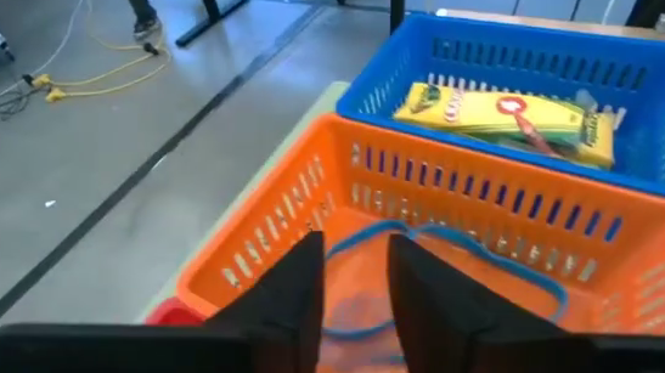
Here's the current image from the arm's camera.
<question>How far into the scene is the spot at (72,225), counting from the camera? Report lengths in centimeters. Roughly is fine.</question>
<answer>135</answer>
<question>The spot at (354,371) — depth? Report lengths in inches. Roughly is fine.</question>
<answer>6</answer>
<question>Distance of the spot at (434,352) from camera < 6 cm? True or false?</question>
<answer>False</answer>
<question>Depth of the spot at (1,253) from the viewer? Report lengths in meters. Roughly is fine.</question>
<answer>1.31</answer>
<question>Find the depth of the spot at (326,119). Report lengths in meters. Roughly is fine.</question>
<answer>0.18</answer>
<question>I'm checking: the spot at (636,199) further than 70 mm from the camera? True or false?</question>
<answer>True</answer>
